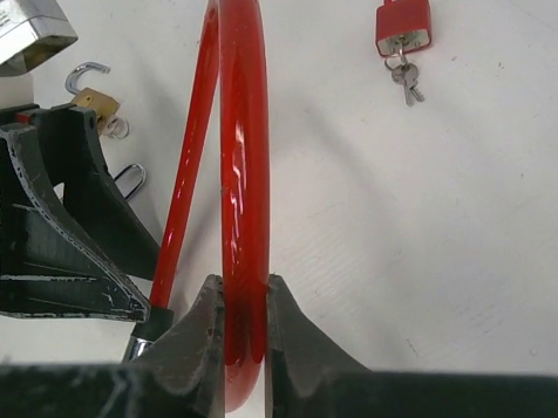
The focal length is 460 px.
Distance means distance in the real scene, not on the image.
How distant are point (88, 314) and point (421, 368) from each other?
18.0 centimetres

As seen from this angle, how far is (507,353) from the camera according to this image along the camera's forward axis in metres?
0.224

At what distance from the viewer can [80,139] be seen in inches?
11.10

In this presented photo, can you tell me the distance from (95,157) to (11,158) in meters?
0.081

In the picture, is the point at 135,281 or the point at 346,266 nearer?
the point at 346,266

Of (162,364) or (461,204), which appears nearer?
(162,364)

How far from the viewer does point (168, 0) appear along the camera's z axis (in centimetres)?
43.3

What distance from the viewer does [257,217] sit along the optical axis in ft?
0.387

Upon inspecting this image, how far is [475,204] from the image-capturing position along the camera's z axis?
258mm

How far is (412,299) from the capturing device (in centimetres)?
24.9

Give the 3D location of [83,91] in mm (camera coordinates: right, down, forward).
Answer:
(-174, -105, 402)

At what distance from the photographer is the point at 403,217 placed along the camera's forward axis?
0.269 meters

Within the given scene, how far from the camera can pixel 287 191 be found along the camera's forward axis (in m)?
0.304

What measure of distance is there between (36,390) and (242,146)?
0.090 meters

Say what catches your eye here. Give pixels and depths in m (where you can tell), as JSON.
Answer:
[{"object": "red cable", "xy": [242, 158]}, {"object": "brass padlock", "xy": [96, 97], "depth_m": 0.392}, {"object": "small red padlock", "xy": [403, 24], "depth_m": 0.298}]

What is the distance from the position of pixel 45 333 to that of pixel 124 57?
25.5cm

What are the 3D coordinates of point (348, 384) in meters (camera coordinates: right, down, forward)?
(0.006, 0.015, 0.039)
